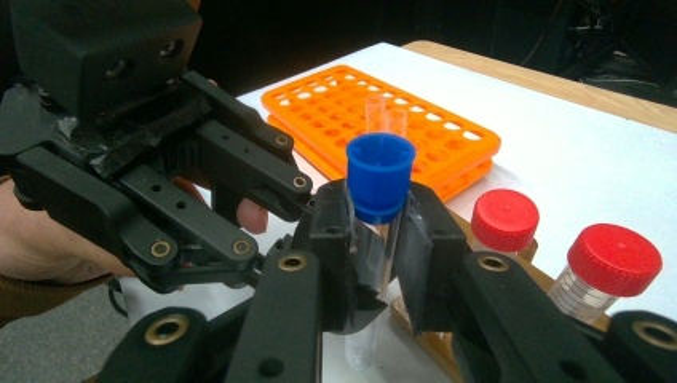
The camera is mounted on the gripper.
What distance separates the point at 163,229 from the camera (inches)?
Approx. 4.2 inches

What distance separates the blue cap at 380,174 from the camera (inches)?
Approx. 2.7 inches

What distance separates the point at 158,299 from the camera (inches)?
Approx. 10.5 inches

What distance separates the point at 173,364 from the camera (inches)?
Approx. 2.0 inches

